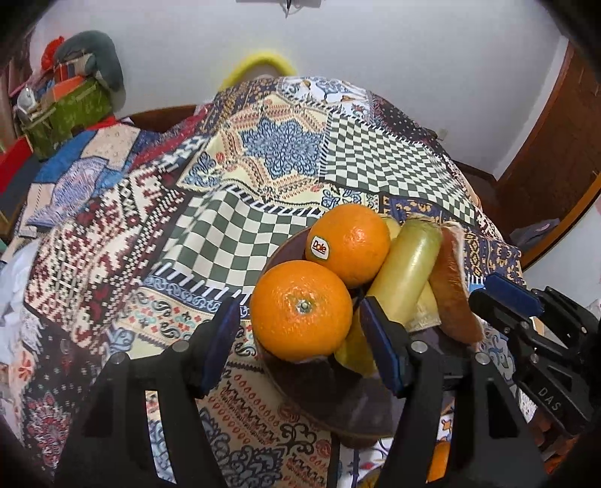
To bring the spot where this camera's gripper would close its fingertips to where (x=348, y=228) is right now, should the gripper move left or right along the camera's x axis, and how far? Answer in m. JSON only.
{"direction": "right", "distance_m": 0.032}

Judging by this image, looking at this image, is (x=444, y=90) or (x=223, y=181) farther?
(x=444, y=90)

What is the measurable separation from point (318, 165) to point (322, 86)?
233 millimetres

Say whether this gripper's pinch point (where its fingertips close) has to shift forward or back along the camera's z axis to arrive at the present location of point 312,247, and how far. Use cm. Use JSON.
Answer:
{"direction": "forward", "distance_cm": 3.1}

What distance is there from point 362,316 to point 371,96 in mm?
520

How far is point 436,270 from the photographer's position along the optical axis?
0.155 metres

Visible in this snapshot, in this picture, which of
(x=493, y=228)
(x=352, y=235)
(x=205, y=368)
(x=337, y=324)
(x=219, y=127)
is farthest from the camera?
(x=493, y=228)

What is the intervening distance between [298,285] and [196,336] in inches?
2.43

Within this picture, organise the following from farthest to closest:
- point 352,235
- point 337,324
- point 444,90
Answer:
point 444,90 → point 352,235 → point 337,324

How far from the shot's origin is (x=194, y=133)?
0.350 m

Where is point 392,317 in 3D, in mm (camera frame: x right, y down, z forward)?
(56, 46, 128)

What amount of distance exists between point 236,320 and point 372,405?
0.364ft

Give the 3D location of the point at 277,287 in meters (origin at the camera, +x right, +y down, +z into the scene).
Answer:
(-0.013, 0.025, 0.125)

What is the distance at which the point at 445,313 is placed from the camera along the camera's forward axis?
5.99 inches

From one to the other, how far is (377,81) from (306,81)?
991 mm

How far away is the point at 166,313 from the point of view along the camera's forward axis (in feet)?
0.445

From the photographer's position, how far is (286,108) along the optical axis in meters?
0.344

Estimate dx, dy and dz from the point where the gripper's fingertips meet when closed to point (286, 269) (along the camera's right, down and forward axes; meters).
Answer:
(-0.009, -0.019, 0.003)

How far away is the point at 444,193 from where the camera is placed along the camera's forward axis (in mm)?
294

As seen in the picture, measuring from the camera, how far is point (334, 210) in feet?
0.555

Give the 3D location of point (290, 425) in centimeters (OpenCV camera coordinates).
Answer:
(-0.7, 12.1, 11.7)

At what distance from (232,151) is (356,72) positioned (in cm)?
116.1

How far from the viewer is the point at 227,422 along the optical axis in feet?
0.354

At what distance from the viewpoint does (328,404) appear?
11.9 centimetres

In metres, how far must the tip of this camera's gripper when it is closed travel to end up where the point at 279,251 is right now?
0.065

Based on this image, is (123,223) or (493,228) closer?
(123,223)

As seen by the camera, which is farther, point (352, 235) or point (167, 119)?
point (167, 119)
